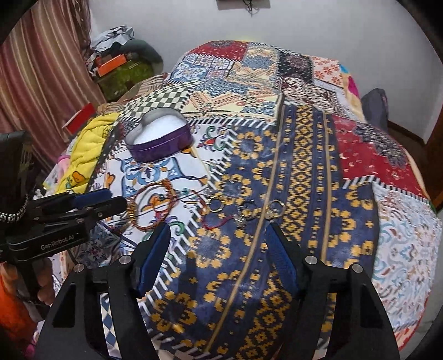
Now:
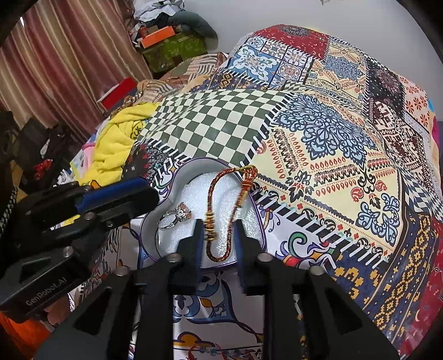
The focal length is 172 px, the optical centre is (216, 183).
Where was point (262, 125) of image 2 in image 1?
[187, 93]
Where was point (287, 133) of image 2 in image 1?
[200, 93]
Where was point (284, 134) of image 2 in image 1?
[198, 93]
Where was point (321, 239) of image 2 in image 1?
[222, 124]
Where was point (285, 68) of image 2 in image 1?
[212, 73]
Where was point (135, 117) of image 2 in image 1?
[105, 123]
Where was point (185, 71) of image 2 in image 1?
[136, 93]
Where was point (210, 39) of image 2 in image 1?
[156, 64]
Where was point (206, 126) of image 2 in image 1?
[157, 102]
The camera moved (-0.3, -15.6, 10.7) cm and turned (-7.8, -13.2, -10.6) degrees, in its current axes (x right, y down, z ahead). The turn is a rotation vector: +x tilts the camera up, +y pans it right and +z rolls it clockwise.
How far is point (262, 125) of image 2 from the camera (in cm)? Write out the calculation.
Match in image 1: (187, 93)
Lens distortion: too large to triangulate
Depth by eye ≈ 17.0 cm
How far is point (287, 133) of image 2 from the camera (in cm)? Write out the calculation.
Match in image 1: (200, 93)
Lens distortion: too large to triangulate
Depth by eye ≈ 15.6 cm
